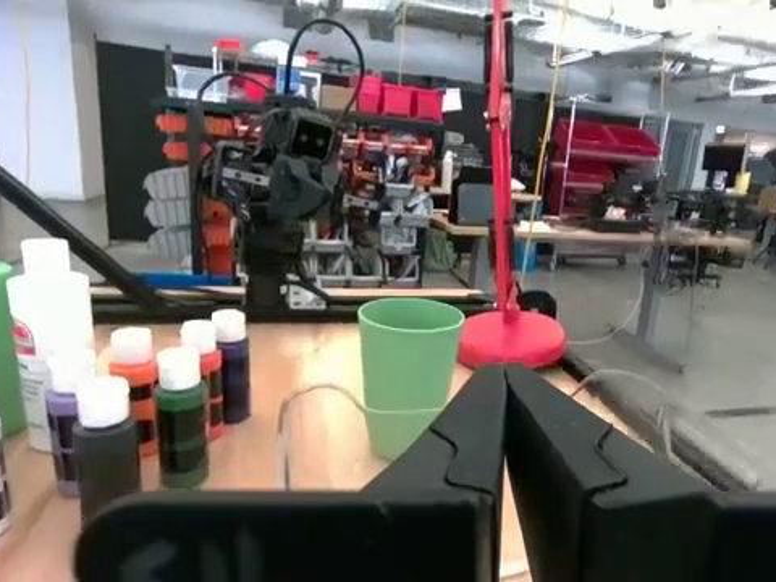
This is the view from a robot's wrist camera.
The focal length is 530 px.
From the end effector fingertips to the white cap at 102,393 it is 0.301 m.
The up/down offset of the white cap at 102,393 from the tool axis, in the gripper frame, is 0.109 m down.
